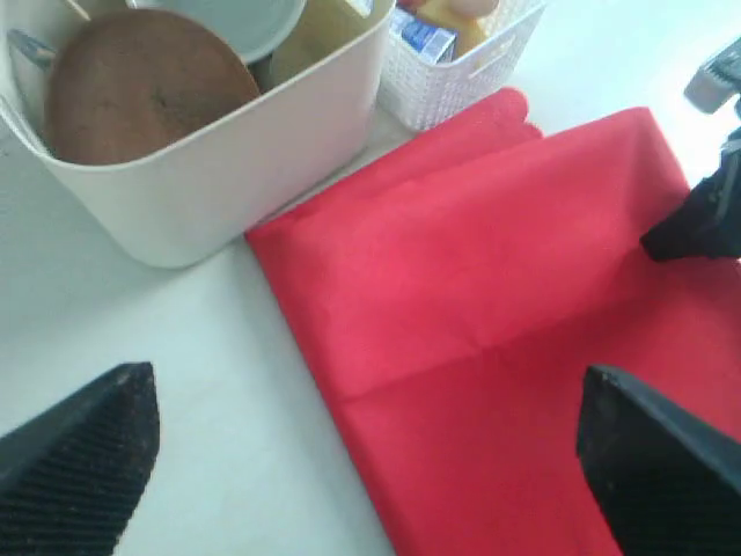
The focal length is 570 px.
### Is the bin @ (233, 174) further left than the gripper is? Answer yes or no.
yes

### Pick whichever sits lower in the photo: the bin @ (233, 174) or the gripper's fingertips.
the gripper's fingertips

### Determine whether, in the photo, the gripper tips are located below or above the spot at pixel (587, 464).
above

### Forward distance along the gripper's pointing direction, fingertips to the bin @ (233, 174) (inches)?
9.8 in

